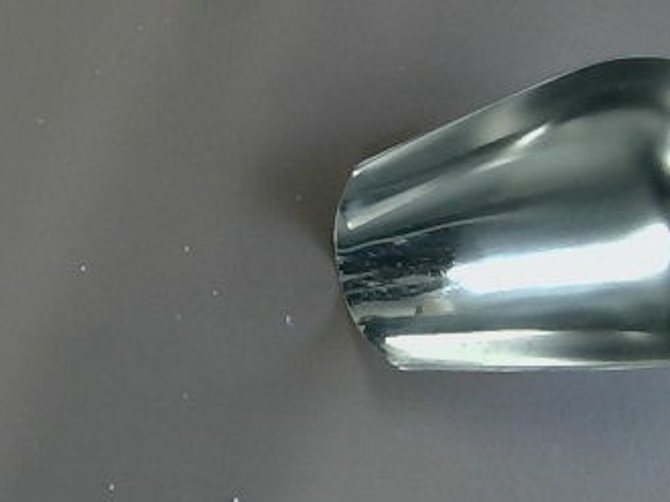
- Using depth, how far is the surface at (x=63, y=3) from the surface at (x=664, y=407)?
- That's roughly 25.9 centimetres.
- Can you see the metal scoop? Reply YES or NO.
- YES
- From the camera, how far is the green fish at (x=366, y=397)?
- This photo doesn't show any green fish.
